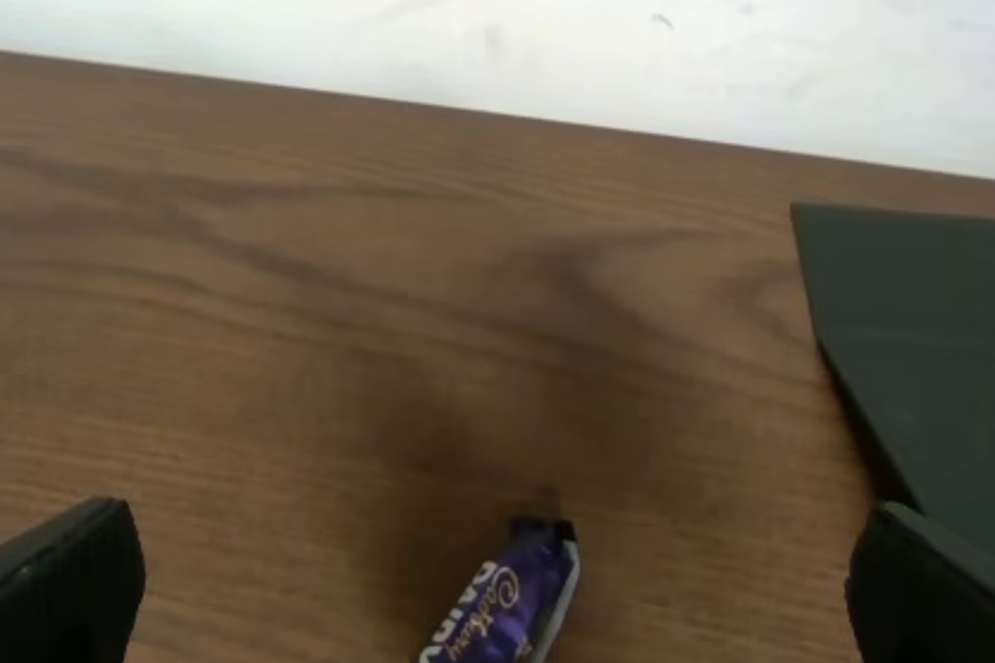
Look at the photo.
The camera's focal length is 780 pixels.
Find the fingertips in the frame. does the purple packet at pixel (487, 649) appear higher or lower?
lower

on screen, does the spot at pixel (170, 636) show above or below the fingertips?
below

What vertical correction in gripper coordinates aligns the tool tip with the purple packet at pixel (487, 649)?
down 14.1 cm

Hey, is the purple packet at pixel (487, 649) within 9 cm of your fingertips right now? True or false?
false

